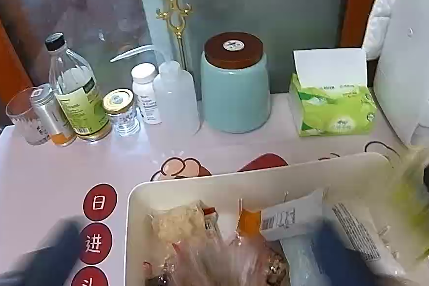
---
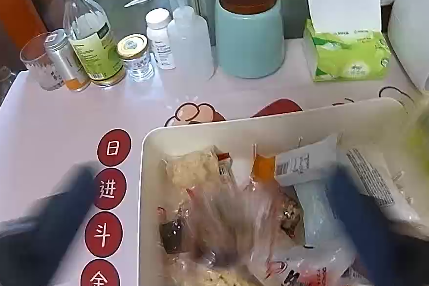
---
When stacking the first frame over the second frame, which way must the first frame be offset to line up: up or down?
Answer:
up
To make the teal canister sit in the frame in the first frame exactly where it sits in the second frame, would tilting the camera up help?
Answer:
no
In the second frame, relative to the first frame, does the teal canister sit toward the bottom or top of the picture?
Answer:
top
